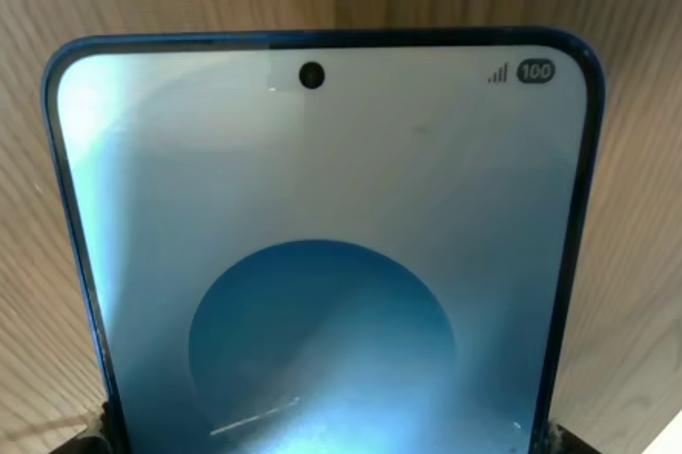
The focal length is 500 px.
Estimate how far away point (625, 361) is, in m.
0.392
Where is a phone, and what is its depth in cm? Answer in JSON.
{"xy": [323, 181], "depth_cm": 7.3}
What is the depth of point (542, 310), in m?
0.080
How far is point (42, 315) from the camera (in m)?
0.186
